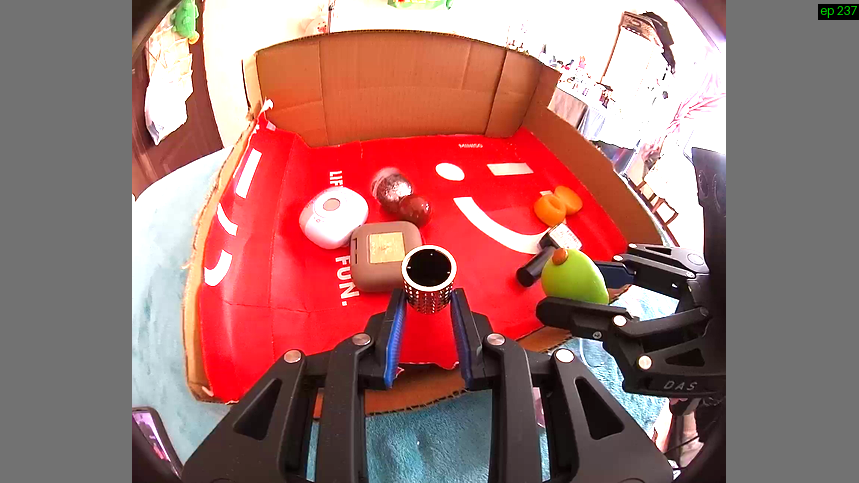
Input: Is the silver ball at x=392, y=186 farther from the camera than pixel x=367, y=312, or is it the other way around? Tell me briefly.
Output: Probably the silver ball at x=392, y=186.
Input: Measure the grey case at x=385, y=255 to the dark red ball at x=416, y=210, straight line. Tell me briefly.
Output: About 4.5 centimetres apart.
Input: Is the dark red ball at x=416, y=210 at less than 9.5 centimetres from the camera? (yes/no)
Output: No.
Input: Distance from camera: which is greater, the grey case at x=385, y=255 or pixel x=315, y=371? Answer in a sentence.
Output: The grey case at x=385, y=255, it's more distant.
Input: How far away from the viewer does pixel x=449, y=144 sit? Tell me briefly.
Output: Approximately 27.5 centimetres.
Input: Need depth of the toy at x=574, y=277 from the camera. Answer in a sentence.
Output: It's about 10.3 centimetres away.
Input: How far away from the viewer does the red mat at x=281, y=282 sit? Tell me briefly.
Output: Somewhere near 12.5 centimetres.
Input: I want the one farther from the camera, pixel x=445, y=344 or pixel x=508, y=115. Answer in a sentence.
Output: The farther one is pixel x=508, y=115.
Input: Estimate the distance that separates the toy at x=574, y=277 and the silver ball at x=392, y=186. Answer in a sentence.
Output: I get 14.2 centimetres.
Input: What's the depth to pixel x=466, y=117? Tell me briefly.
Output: Depth: 27.1 centimetres.
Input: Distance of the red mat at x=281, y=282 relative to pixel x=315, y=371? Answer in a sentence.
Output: I'd say 8.4 centimetres.
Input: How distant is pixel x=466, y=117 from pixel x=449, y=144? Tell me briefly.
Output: Best guess: 4.7 centimetres.
